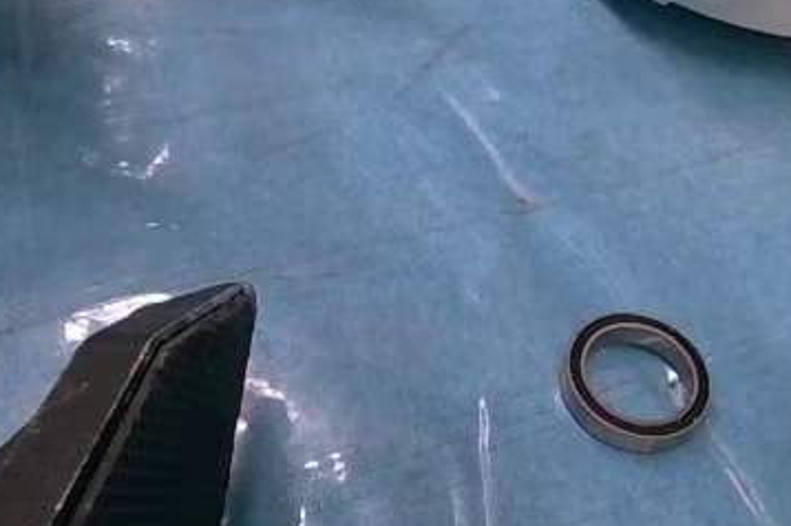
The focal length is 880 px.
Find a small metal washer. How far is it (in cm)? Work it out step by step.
Position in the image: (608, 425)
Edges: (582, 330), (686, 435)
Apparent span = sqrt((686 - 582)**2 + (435 - 330)**2) = 148 px
Physical span ~ 2.0 cm
Distance = focal length * physical span / apparent span = 880 * 2.0 / 148 = 11.9 cm
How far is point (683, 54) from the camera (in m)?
0.180
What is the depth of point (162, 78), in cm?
16.0
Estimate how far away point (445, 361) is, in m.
0.123
